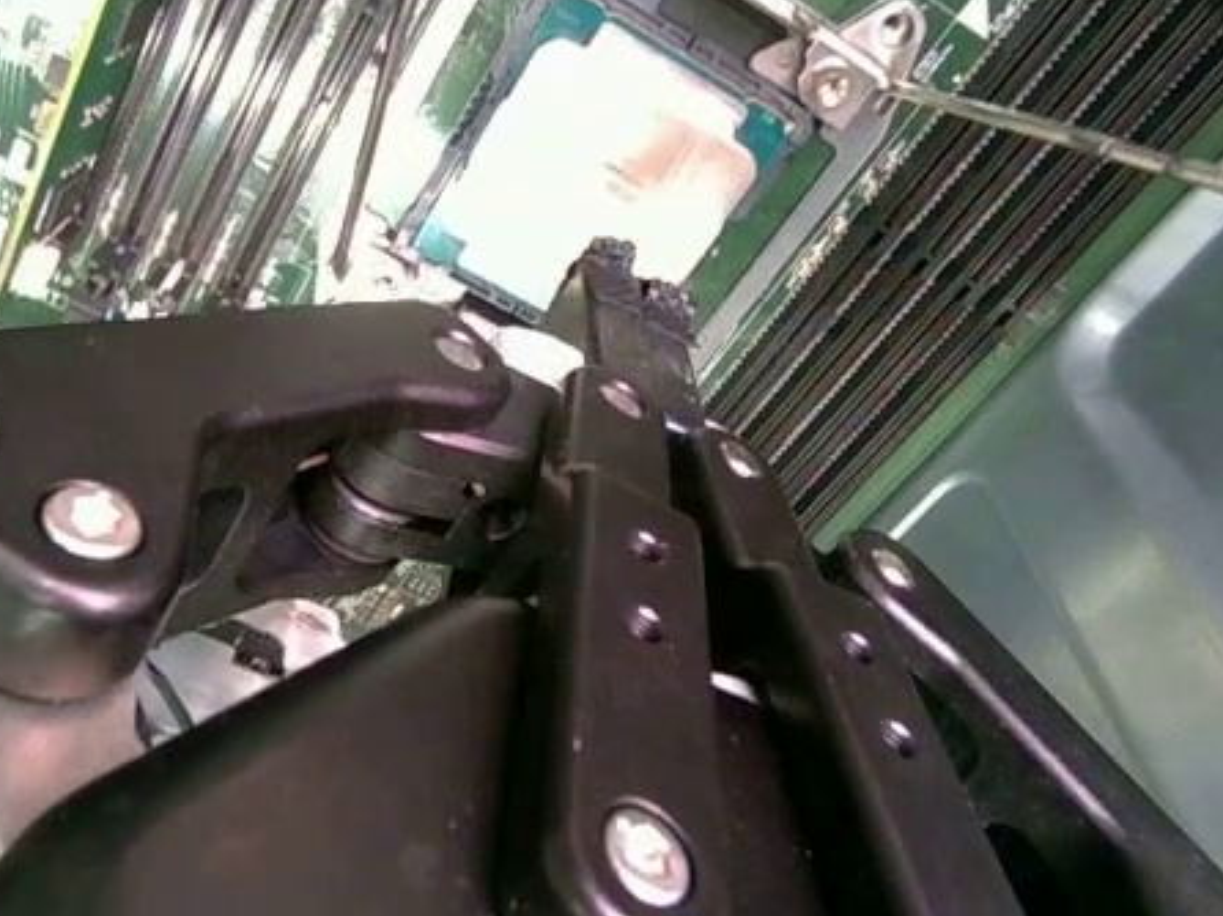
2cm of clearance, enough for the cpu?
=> no
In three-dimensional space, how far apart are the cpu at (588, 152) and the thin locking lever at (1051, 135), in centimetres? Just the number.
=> 7.1
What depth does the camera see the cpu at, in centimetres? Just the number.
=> 18.1
